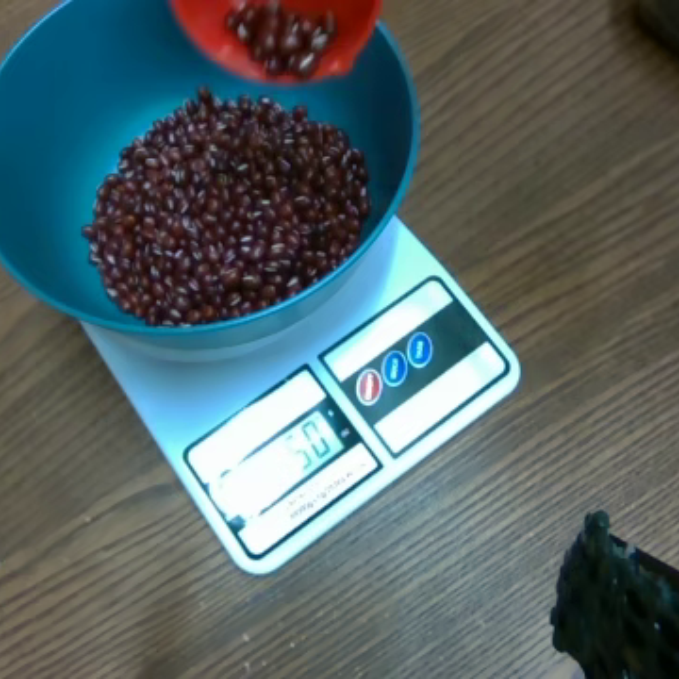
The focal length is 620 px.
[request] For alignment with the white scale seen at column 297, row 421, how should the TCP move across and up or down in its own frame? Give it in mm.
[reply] right 8 millimetres, down 77 millimetres
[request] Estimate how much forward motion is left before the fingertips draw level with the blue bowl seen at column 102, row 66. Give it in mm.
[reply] 228 millimetres
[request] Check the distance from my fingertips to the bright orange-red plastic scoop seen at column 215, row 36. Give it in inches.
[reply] 6.9 inches
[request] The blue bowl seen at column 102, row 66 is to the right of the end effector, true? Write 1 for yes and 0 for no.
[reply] 0
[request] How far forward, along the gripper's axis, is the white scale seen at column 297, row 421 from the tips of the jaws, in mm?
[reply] 154 millimetres
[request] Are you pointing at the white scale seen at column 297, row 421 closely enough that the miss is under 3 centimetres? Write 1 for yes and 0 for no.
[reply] 0
